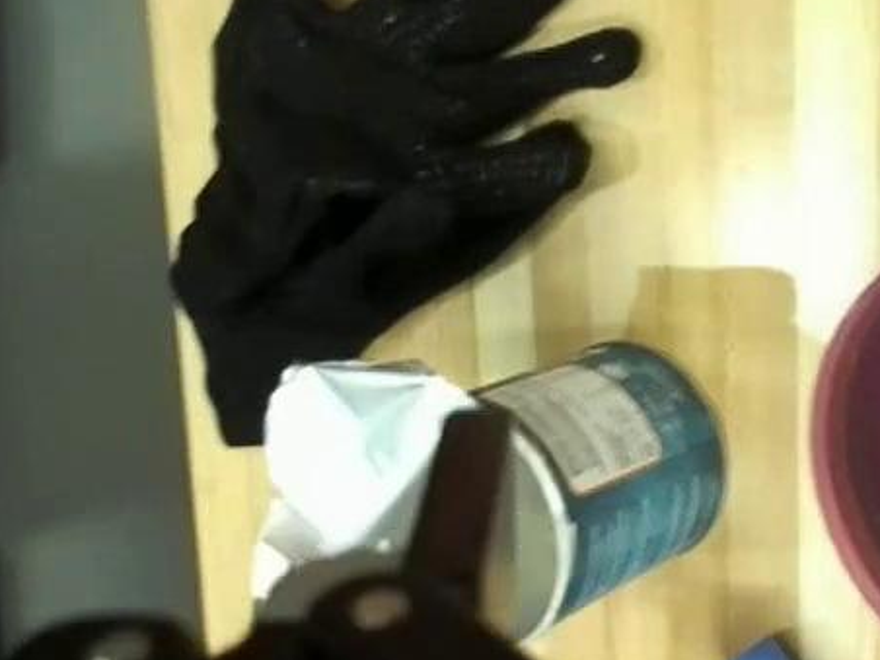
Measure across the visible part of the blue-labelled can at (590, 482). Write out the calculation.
Physical size ≈ 6.9 cm
Edges: (547, 368), (628, 581)
Apparent size = √((628 - 547)² + (581 - 368)²) = 228 px
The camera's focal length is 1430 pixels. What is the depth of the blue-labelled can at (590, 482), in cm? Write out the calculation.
Depth = focal length × physical size / apparent size = 1430 × 6.9 / 228 = 43.3 cm
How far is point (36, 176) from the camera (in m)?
2.69
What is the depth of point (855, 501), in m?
0.36
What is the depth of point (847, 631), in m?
0.45
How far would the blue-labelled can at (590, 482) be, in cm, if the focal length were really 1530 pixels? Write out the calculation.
Depth = focal length × physical size / apparent size = 1530 × 6.9 / 228 = 46.3 cm
